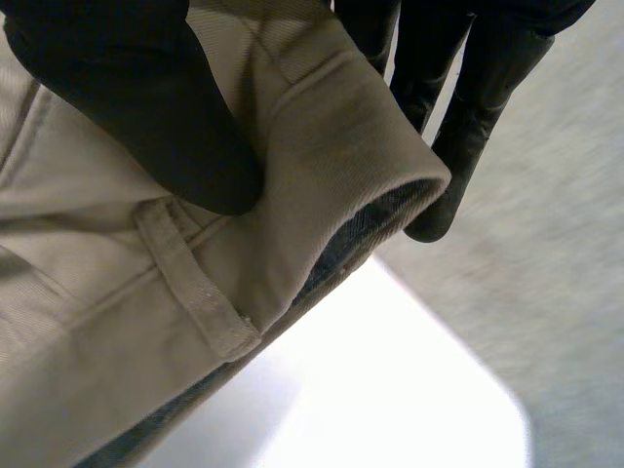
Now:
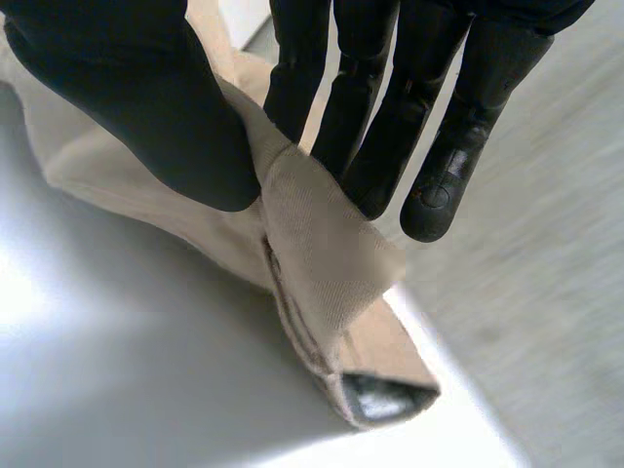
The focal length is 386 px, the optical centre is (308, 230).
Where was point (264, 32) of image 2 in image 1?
out of view
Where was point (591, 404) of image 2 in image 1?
[449, 240]
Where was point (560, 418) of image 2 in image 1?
[431, 256]
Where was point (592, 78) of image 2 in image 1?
out of view
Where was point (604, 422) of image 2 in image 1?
[458, 250]
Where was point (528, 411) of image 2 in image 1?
[411, 257]
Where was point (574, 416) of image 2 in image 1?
[440, 252]
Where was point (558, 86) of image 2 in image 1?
out of view
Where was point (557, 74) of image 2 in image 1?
out of view
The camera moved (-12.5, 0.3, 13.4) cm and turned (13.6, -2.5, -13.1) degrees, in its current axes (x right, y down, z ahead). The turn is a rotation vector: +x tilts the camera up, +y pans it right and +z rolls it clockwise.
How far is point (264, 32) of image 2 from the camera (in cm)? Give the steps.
Match in image 1: out of view, so can't triangulate
Estimated depth ≈ 87.0 cm
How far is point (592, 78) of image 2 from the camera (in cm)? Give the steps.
Match in image 1: out of view, so can't triangulate
Estimated depth ≈ 53.5 cm
